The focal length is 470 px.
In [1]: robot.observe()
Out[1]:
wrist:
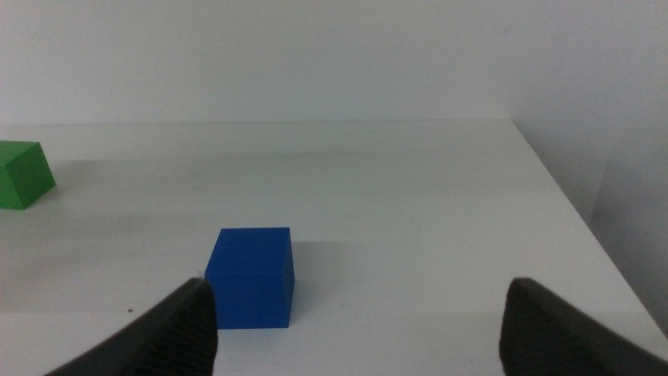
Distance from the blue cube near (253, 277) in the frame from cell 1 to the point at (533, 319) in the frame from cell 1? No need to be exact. 21 centimeters
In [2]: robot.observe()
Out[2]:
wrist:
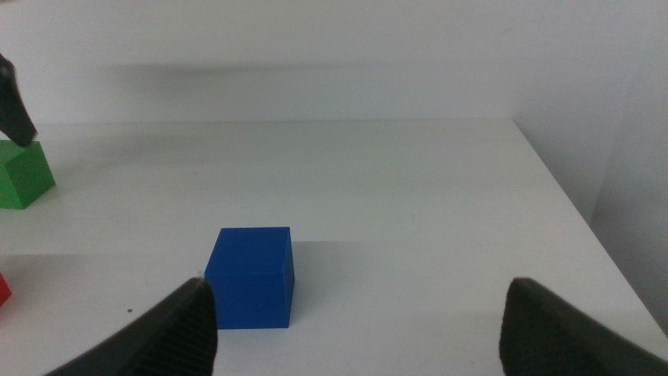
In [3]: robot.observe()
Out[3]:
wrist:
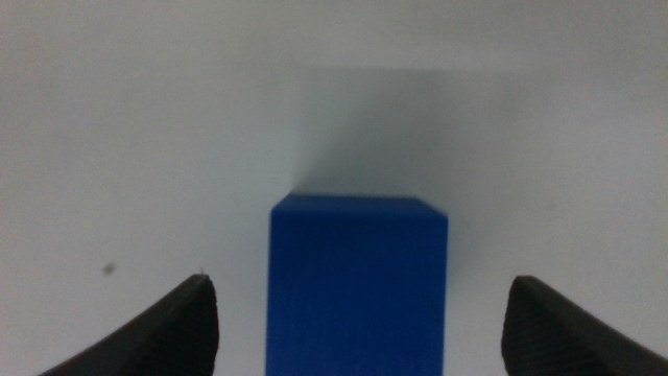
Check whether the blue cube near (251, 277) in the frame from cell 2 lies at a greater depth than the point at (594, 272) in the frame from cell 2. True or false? false
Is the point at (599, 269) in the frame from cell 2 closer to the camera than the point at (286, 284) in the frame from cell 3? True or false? false
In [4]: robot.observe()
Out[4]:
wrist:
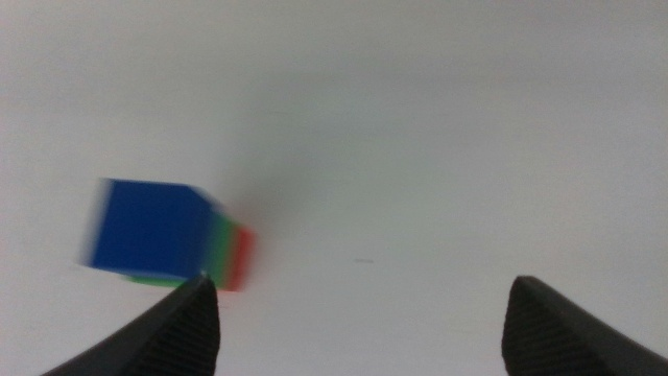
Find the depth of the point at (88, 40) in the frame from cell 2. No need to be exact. 58 centimeters
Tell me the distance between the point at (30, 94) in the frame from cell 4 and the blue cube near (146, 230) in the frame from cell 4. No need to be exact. 28 centimeters
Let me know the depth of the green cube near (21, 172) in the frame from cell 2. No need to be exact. 45 centimeters
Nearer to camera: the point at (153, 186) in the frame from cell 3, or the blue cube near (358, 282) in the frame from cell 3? the blue cube near (358, 282) in the frame from cell 3
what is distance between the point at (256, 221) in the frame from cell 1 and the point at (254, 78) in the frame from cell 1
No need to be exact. 24 centimeters
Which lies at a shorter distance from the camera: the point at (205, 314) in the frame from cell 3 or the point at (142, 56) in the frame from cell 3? the point at (205, 314) in the frame from cell 3
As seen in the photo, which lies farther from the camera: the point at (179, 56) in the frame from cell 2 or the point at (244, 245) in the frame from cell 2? the point at (179, 56) in the frame from cell 2
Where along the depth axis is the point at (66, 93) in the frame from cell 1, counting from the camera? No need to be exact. 62 centimeters
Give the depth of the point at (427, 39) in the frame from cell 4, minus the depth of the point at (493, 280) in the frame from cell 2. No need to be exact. 10 centimeters
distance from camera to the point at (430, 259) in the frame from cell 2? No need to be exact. 37 centimeters
